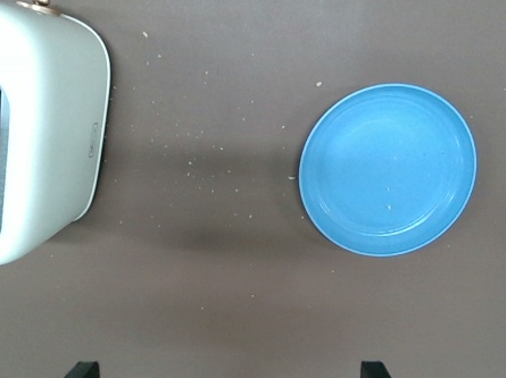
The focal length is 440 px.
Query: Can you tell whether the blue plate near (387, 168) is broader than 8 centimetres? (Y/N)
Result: Y
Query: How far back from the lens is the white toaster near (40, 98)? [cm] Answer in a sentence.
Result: In this image, the depth of the white toaster near (40, 98) is roughly 34.5 centimetres.
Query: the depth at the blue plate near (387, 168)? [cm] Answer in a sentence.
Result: In this image, the depth of the blue plate near (387, 168) is roughly 51.0 centimetres.
